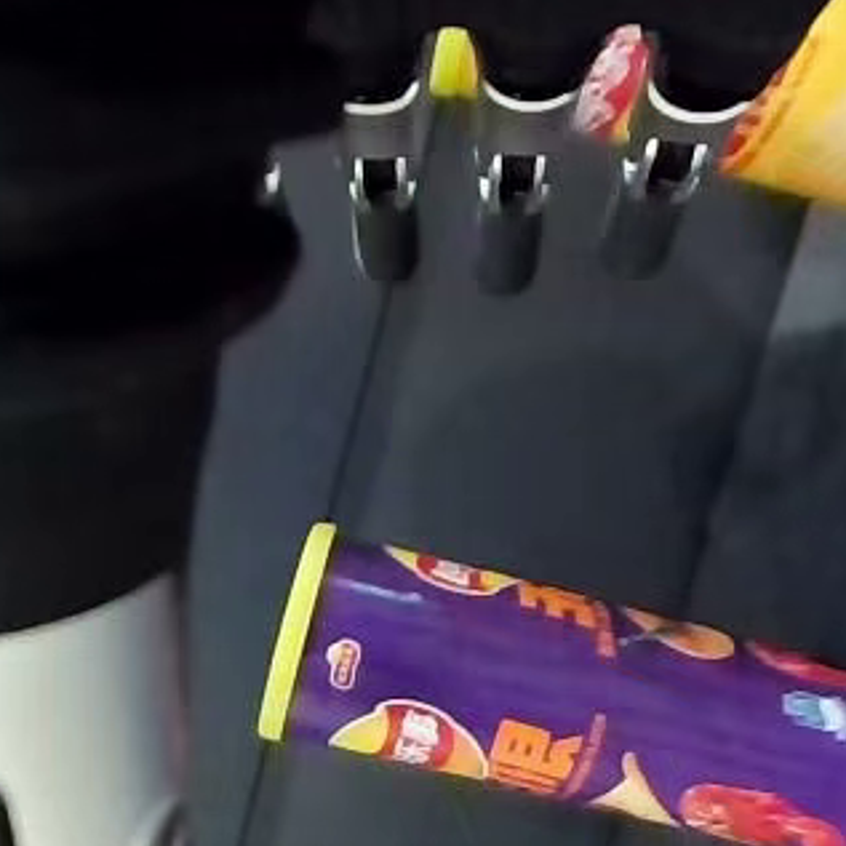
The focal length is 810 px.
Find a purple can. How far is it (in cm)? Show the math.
Location: (436, 663)
Edges: (585, 805), (637, 609)
Size in the image = √((637 − 585)² + (805 − 609)²) = 203 px
True size ≈ 5.5 cm
Depth = focal length × true size / size in the image = 810 × 5.5 / 203 = 21.9 cm
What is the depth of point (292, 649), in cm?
20.6
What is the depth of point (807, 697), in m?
0.227
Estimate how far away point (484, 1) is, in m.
0.069
